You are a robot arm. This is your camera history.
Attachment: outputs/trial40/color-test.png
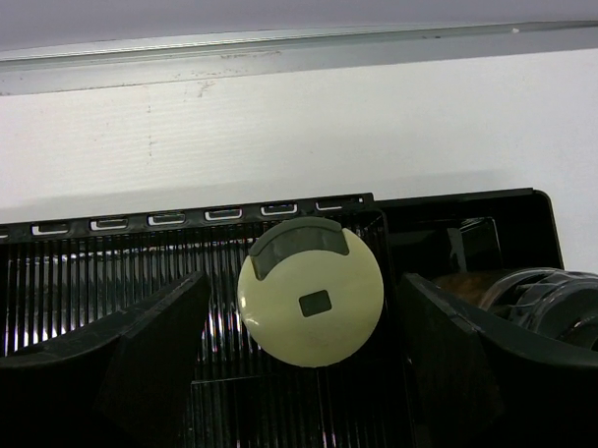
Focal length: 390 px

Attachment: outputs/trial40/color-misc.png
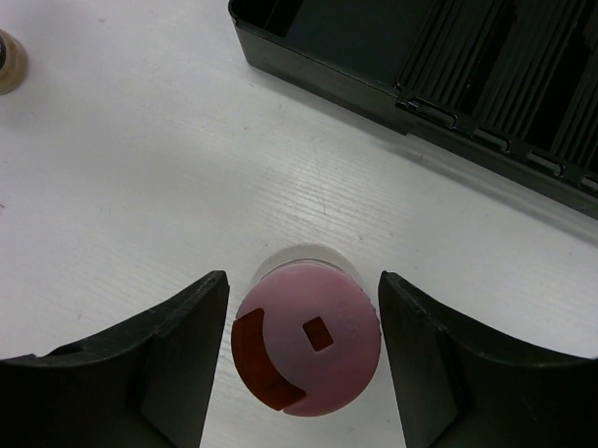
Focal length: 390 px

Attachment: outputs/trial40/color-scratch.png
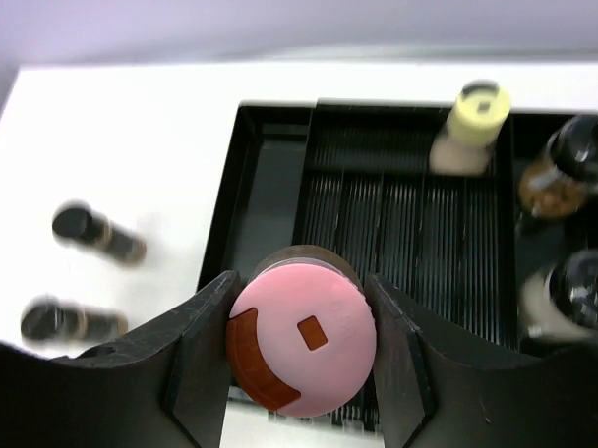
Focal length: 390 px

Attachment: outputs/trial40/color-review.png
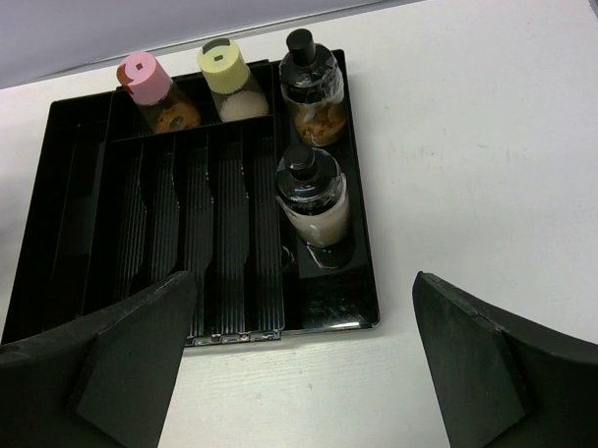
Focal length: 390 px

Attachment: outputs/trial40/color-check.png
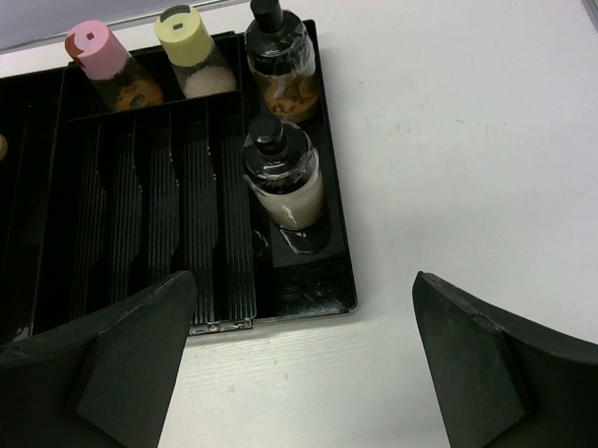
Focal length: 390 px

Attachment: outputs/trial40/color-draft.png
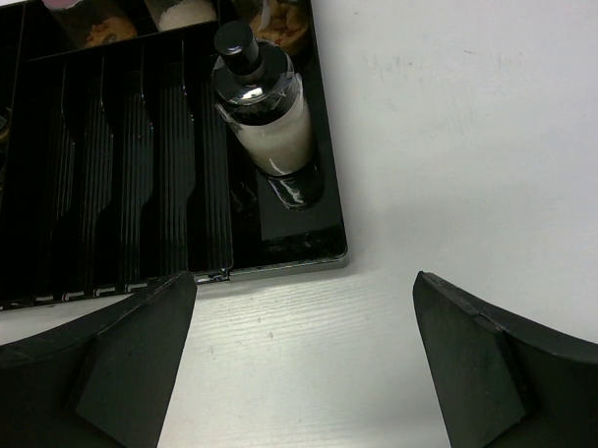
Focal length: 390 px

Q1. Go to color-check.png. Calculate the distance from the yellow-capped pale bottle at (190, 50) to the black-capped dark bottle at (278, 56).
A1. 3.7 inches.

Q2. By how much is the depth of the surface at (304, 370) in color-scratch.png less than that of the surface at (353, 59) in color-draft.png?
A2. 10.6 inches.

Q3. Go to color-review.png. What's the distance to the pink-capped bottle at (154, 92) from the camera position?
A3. 16.8 inches.

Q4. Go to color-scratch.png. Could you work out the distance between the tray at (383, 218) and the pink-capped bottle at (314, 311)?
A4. 12.6 inches.

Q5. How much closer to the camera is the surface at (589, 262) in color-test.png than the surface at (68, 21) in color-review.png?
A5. 11.9 inches.

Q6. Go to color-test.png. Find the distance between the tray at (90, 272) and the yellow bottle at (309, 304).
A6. 6.1 inches.

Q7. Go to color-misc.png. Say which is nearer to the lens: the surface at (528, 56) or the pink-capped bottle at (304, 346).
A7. The pink-capped bottle at (304, 346).

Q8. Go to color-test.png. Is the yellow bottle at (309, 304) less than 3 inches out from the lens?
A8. No.

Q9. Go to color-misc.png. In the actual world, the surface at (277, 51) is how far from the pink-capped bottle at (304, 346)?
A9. 5.8 inches.

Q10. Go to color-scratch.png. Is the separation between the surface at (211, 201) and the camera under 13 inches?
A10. No.

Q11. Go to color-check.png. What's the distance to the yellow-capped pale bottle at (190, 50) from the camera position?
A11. 14.8 inches.

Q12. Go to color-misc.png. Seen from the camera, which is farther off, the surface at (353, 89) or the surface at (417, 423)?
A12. The surface at (353, 89).

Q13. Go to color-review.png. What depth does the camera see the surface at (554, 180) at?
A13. 16.1 inches.

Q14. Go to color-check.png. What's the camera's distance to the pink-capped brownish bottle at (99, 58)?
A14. 14.9 inches.

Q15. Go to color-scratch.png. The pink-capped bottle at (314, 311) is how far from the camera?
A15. 4.6 inches.

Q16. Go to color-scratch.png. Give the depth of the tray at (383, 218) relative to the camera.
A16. 16.7 inches.

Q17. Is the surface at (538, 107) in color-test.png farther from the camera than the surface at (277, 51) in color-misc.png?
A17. Yes.

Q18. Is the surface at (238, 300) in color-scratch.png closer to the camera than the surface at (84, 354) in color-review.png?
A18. No.

